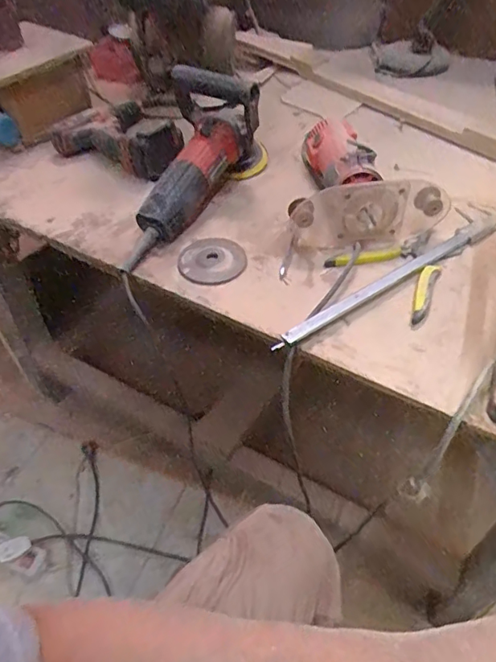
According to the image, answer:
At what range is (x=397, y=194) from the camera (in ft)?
2.054

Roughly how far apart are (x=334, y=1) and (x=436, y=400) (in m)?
0.950

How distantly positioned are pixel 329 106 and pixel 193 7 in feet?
1.066

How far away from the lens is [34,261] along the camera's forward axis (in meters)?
1.205

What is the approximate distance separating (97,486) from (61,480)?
0.086 meters

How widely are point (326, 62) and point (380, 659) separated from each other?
1061mm

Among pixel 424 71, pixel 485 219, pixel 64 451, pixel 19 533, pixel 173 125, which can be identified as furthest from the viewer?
pixel 64 451

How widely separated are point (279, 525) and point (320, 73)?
2.885 ft

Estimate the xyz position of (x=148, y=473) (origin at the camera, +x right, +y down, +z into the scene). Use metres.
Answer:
(-0.238, 0.339, 1.205)

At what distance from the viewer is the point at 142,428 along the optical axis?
1.240m

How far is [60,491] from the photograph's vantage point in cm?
116.9

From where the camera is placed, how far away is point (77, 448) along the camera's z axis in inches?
49.16

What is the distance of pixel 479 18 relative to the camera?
922 millimetres

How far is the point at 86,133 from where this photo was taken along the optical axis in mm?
800

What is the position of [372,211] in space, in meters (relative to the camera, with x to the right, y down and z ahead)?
(0.157, -0.151, 0.637)

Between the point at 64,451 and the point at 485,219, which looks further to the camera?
the point at 64,451

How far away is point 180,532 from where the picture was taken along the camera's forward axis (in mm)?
1112

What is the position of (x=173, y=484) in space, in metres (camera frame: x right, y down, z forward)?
(-0.174, 0.358, 1.180)

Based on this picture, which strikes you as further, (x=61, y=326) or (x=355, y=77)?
(x=61, y=326)

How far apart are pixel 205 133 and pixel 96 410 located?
0.825 m

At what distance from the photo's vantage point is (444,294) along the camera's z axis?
0.597 m

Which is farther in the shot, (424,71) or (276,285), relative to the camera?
(424,71)

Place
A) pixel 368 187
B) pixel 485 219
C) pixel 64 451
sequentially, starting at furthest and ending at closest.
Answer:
1. pixel 64 451
2. pixel 485 219
3. pixel 368 187
